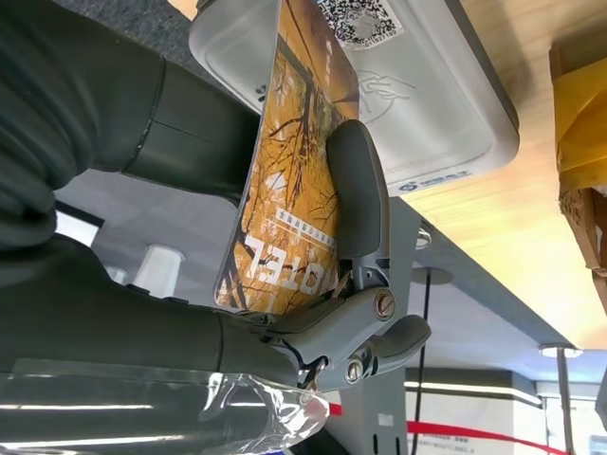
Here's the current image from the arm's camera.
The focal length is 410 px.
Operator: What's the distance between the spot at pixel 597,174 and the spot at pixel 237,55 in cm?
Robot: Around 12.9 centimeters.
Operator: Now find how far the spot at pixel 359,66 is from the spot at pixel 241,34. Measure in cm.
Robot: Around 4.3 centimeters.
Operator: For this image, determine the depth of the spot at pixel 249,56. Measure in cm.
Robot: Around 15.2 centimeters.
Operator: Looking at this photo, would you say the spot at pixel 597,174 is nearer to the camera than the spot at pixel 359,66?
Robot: Yes.
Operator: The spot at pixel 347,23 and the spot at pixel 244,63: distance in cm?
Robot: Around 4.5 centimeters.
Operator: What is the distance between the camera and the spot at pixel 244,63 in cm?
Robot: Around 15.6 centimeters.
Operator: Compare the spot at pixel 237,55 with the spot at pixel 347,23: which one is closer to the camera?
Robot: The spot at pixel 347,23.
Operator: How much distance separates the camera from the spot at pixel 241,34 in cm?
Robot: Around 14.5 centimeters.
